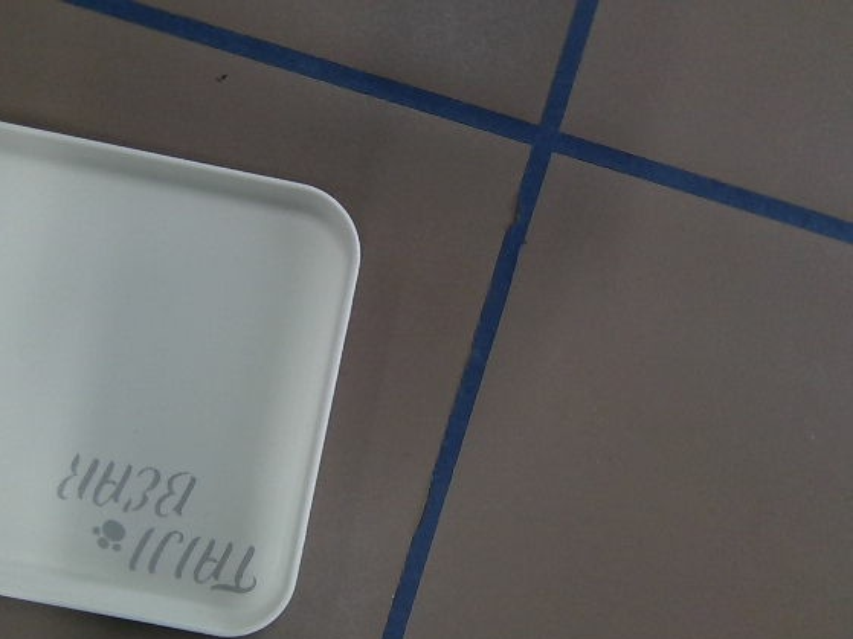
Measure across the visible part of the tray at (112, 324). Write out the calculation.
Physical size ≈ 22.6 cm
Edges: (34, 600), (124, 148)
Size in the image = sqrt((124 - 34)^2 + (600 - 148)^2) = 461 px
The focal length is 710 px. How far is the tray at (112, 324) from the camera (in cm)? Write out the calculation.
Distance = focal length * physical size / size in the image = 710 * 22.6 / 461 = 34.8 cm
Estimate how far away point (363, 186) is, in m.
0.346
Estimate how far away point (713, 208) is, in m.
0.352
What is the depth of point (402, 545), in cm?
35.8
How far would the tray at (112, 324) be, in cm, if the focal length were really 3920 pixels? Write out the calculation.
Distance = focal length * physical size / size in the image = 3920 * 22.6 / 461 = 192.2 cm
